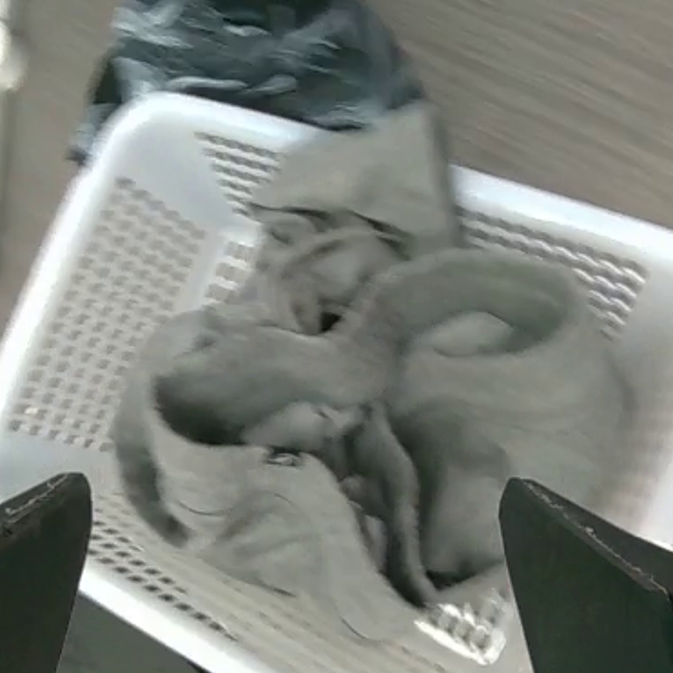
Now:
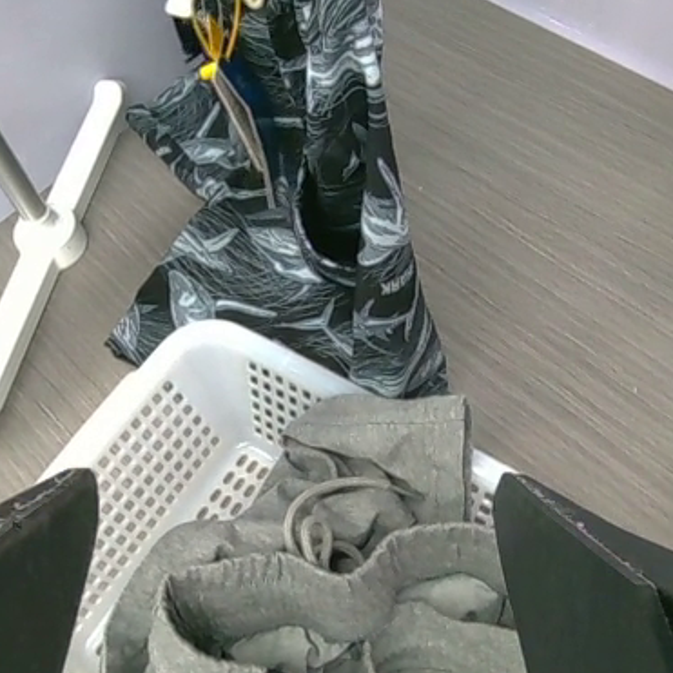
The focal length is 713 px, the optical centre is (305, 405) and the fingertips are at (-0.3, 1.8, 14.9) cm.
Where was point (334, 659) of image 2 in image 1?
[352, 426]
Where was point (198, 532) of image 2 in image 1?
[179, 326]
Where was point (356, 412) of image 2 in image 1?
[317, 157]
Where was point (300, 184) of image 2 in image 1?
out of view
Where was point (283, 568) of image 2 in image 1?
[271, 344]
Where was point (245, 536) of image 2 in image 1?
[227, 319]
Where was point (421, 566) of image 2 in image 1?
[420, 312]
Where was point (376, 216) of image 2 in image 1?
out of view
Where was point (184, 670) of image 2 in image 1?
[186, 463]
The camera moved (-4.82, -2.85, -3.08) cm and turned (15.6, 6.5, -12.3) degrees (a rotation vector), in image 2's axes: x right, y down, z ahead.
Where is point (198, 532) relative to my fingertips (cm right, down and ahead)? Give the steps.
In image 1: (179, 326)
Lens distortion: small
With the camera's turn undone = (179, 326) rotated by (-15.6, -6.5, 12.3) degrees = (93, 486)
Parallax in x = 93 - 198 = -105 px
Pixels from centre = 93 - 305 = -212 px
Depth = (focal length · move right - pixels from centre · move ahead) / parallax = (713 · (-4.82) - (-212) · (-3.08)) / (-105) = (-3436.66 - 652.96) / (-105) = -4089.62 / (-105) = 38.9 cm
Right of the camera = (x - centre x) · depth / focal length = (198 - 305) · 38.9 / 713 = -5.8 cm
Down from the camera = (y - centre y) · depth / focal length = (532 - 405) · 38.9 / 713 = 6.9 cm
From the fingertips = (right, down, depth) - fingertips = (-5.8, 6.9, 38.9) - (-0.3, 1.8, 14.9) = (-5.5, 5.1, 24.0) cm
If I closed now, would that point be between the fingertips? no
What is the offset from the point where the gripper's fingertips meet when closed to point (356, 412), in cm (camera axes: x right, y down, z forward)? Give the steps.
In image 1: (317, 157)
Lens distortion: small
With the camera's turn undone = (317, 157) rotated by (-15.6, -6.5, 12.3) degrees = (267, 358)
Parallax in x = 267 - 356 = -89 px
Pixels from centre = 267 - 305 = -38 px
Depth = (focal length · move right - pixels from centre · move ahead) / parallax = (713 · (-4.82) - (-38) · (-3.08)) / (-89) = (-3436.66 - 117.04) / (-89) = -3553.7 / (-89) = 39.9 cm
Right of the camera = (x - centre x) · depth / focal length = (356 - 305) · 39.9 / 713 = 2.9 cm
Down from the camera = (y - centre y) · depth / focal length = (412 - 405) · 39.9 / 713 = 0.4 cm
From the fingertips = (right, down, depth) - fingertips = (2.9, 0.4, 39.9) - (-0.3, 1.8, 14.9) = (3.2, -1.4, 25.0) cm
If I closed now, would that point be between the fingertips? no
